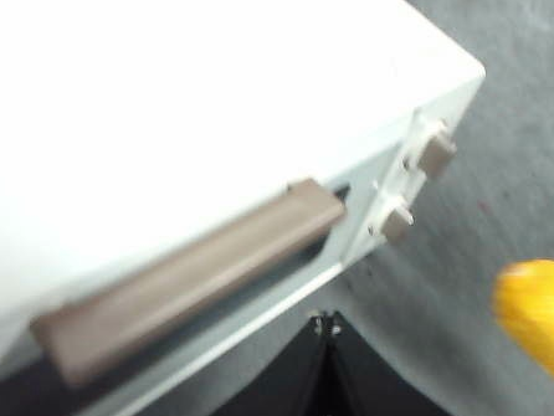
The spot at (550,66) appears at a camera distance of 74.3 centimetres.
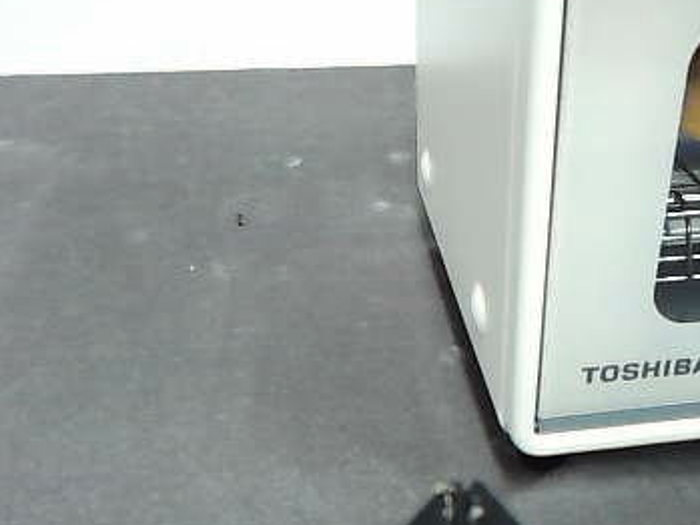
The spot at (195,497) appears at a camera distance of 31.2 centimetres.
